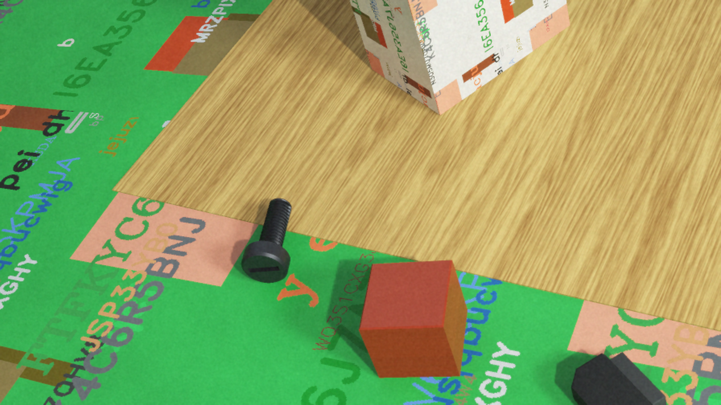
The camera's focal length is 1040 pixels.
Measured from the camera, the closer of the block at (414,319) and the bolt at (269,249) is the block.
Measured from the camera, the closer of pixel (319,389) and pixel (472,67) is pixel (319,389).
Measured from the camera, the closer of pixel (447,42) and pixel (408,330) is pixel (408,330).
Measured from the camera, the closer of pixel (397,225) and pixel (413,358) is pixel (413,358).
Pixel (374,310) appears at a camera distance of 0.432 m.
A string stretched from pixel (413,358) to the block at (414,319) would measure 0.022 m.
